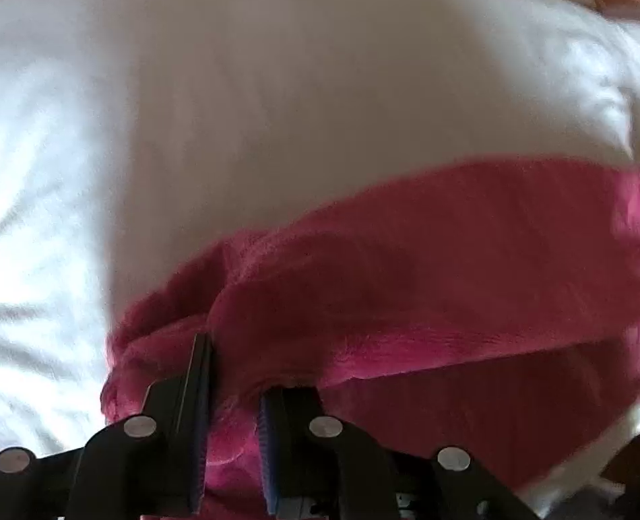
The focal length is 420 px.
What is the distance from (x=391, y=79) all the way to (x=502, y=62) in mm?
213

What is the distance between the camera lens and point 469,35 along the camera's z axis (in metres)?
0.501

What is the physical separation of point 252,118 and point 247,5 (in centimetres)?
17.1

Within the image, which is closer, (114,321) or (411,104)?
(114,321)

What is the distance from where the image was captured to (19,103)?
307mm

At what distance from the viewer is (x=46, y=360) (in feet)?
0.884

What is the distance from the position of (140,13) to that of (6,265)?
12.14 inches

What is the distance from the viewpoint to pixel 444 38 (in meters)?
0.479

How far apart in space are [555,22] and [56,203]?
2.795ft

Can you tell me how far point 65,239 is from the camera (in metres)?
0.297

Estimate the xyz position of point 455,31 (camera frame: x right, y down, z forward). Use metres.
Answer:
(0.201, -0.305, 0.492)

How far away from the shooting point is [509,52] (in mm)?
520

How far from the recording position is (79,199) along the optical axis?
30.7 cm

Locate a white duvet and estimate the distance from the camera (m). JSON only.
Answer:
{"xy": [169, 119], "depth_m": 0.348}

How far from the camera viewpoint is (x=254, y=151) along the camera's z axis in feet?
1.178

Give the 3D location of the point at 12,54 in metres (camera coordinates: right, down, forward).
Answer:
(-0.321, -0.225, 0.316)
